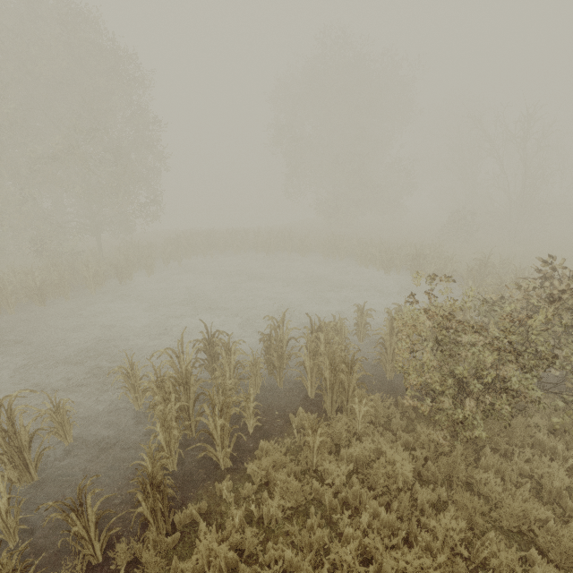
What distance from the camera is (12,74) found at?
1402 cm

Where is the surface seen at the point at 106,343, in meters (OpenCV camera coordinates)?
(-6.48, 2.05, 10.34)

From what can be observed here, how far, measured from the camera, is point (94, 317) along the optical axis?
1249 cm

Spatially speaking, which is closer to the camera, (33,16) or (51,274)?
(51,274)

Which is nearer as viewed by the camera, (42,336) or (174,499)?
(174,499)

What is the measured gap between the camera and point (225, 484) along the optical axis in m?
4.80

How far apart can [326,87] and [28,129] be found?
23.4 m

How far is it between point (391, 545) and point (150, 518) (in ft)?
11.7

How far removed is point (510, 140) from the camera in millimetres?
22812

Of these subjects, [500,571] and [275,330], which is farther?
[275,330]

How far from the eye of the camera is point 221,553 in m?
3.96

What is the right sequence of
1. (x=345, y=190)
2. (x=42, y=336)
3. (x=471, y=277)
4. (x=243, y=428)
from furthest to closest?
(x=345, y=190) → (x=471, y=277) → (x=42, y=336) → (x=243, y=428)

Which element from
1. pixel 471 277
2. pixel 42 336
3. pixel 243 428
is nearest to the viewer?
pixel 243 428

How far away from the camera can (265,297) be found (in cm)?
1450

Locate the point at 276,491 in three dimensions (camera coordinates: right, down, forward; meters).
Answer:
(-0.17, 3.45, 4.84)

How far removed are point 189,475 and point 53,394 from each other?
16.8 feet

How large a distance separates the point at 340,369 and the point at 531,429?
399 centimetres

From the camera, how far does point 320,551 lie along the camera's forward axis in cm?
392

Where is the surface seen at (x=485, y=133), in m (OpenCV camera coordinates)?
(17.57, -13.46, 25.27)

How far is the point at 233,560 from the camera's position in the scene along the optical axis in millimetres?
4000

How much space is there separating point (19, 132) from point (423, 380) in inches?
874

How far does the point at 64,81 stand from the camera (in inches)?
644

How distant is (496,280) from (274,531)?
1245 cm
